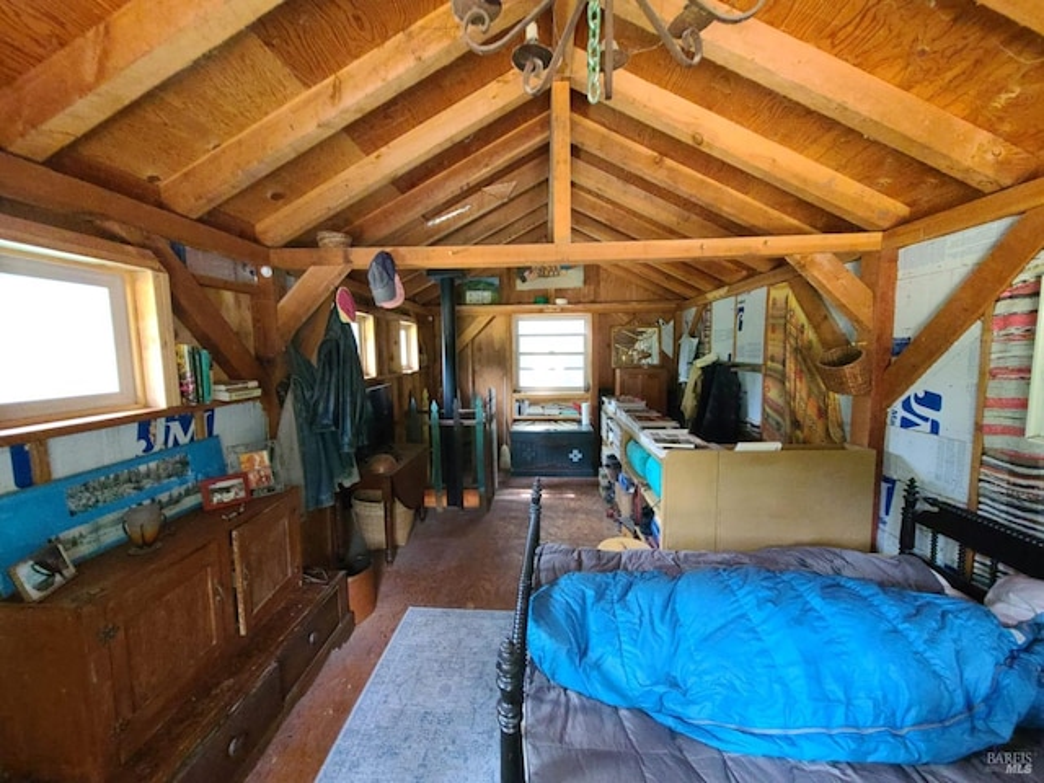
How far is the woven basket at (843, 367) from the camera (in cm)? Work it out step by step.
Opposite edges: (817, 370), (869, 370)
Physical span ≈ 26.9 cm
Apparent span = 869 - 817 = 52 px
Focal length ≈ 410 px
Distance from the camera = focal length · physical span / apparent span = 410 · 26.9 / 52 = 212.1 cm
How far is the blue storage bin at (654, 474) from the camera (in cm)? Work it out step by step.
Opposite edges: (654, 457), (654, 494)
Physical span ≈ 22.7 cm
Apparent span = 494 - 457 = 37 px
Distance from the camera = focal length · physical span / apparent span = 410 · 22.7 / 37 = 251.5 cm
